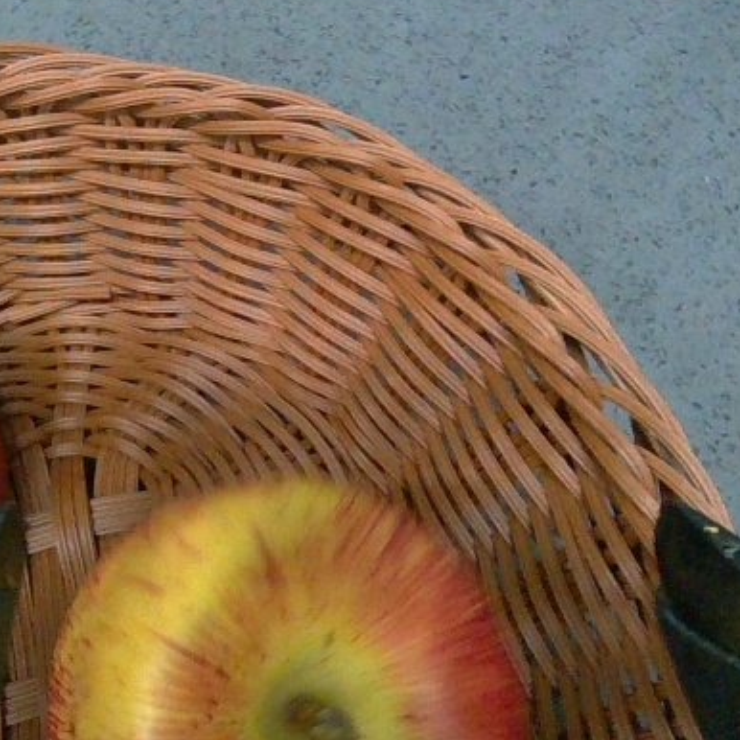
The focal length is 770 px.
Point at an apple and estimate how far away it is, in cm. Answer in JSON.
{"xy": [290, 648], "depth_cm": 9.8}
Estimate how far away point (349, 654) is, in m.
0.099
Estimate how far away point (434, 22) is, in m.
0.275
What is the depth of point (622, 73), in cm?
27.0
